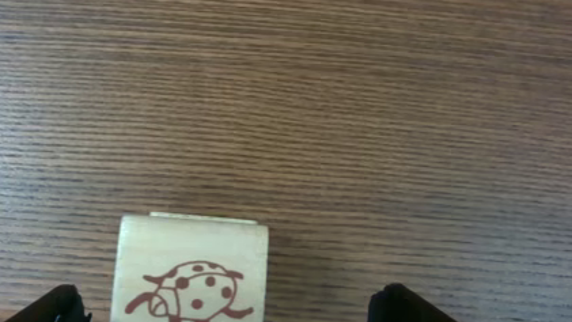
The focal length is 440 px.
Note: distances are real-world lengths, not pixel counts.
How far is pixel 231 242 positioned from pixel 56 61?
0.340ft

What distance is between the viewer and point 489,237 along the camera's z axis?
16.2cm

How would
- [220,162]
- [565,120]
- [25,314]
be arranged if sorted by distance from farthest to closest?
[565,120] → [220,162] → [25,314]

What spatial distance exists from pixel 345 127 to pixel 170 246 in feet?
0.295

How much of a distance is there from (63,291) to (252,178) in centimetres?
7.8

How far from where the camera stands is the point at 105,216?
0.142 m

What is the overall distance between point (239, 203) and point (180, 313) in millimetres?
66

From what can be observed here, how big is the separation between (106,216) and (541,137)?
157 millimetres

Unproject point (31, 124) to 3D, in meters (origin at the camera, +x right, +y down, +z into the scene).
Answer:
(-0.087, -0.013, 0.142)

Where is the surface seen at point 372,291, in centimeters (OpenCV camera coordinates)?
(2.9, 4.4, 15.3)

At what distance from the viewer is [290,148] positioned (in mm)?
155

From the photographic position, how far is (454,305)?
157 millimetres

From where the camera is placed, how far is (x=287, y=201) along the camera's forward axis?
6.00 inches

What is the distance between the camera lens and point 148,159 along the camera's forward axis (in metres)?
0.147

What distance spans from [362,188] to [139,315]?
0.307ft

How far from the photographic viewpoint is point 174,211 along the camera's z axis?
5.74 inches

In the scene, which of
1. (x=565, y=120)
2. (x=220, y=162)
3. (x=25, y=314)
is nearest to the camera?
(x=25, y=314)

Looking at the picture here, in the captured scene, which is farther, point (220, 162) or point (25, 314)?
point (220, 162)

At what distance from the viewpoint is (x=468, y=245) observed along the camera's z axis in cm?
16.1

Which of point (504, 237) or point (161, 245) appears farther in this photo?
point (504, 237)

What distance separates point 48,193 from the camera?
0.140 metres

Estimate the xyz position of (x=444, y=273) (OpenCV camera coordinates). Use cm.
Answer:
(5.4, 3.8, 15.8)

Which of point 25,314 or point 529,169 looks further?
point 529,169
